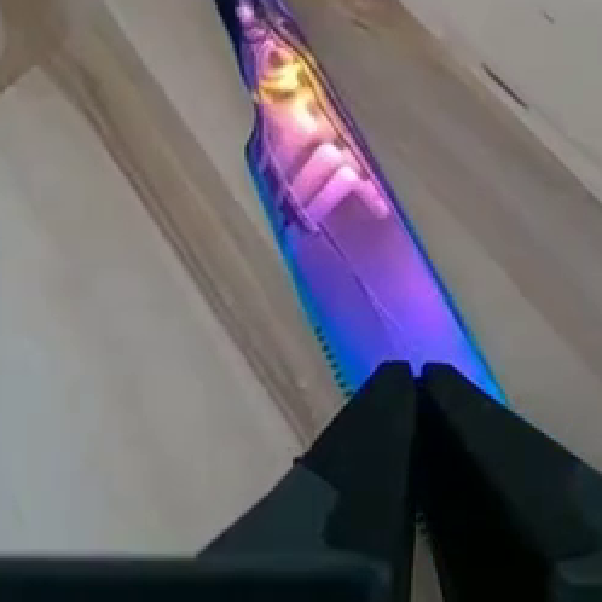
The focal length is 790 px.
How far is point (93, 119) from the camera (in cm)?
15.7
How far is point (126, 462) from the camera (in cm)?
12.7
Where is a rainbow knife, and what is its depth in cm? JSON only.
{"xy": [375, 296], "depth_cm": 11.9}
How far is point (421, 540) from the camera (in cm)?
10.0
